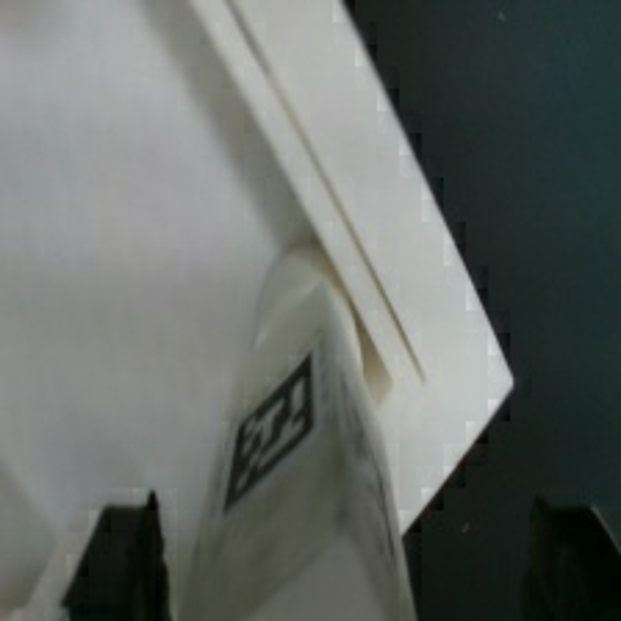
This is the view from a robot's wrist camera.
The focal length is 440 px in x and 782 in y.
Compute the norm of the vector from the surface at (239, 500) to the surface at (564, 173). Answer in a sentence. Answer: The real-world distance between the surface at (239, 500) and the surface at (564, 173) is approximately 5.4 inches.
Out of the surface at (223, 492) and the surface at (364, 295), which is closer in? Answer in a sentence. Answer: Of the two, the surface at (223, 492) and the surface at (364, 295), the one nearest the camera is the surface at (223, 492).
What is the distance between the camera and the surface at (286, 203)? Tell me briefly. Answer: The depth of the surface at (286, 203) is 5.9 inches.
How far is it from the surface at (364, 295) over to the surface at (103, 378)? Answer in a sentence. Answer: Measured in 3D, the distance from the surface at (364, 295) to the surface at (103, 378) is 3.7 inches.
What is the distance between the camera and the surface at (103, 378)? Answer in a sentence. Answer: The distance from the camera to the surface at (103, 378) is 6.2 inches.
Estimate depth: the surface at (239, 500). Answer in a sentence. Answer: The distance from the camera to the surface at (239, 500) is 3.3 inches.
